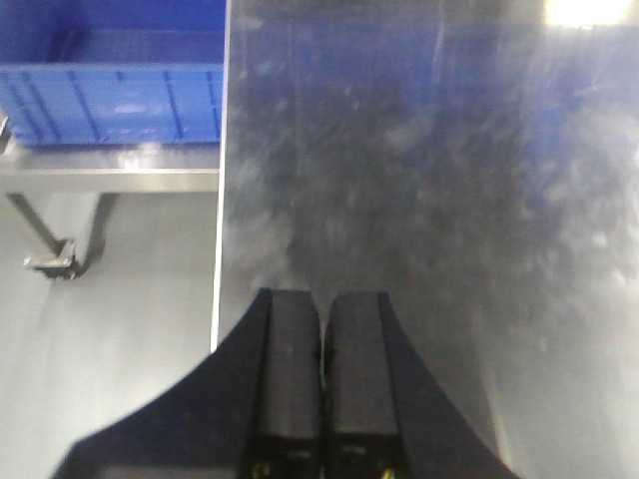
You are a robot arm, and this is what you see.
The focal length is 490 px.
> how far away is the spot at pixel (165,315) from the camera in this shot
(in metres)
0.947 meters.
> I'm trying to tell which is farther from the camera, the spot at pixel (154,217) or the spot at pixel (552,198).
The spot at pixel (154,217).
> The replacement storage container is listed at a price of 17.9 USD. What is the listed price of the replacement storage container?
17.9 USD
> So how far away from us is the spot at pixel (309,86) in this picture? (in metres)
0.346 meters.
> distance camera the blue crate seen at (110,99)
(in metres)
0.716 meters.
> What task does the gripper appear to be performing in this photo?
The gripper appears to be positioned over a work surface without holding any evident object, so the specific task is unclear.
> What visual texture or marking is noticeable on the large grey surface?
Blurry, shiny reflections
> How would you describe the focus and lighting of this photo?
The image is rather soft and blurry, with a bright glare near the upper right corner.
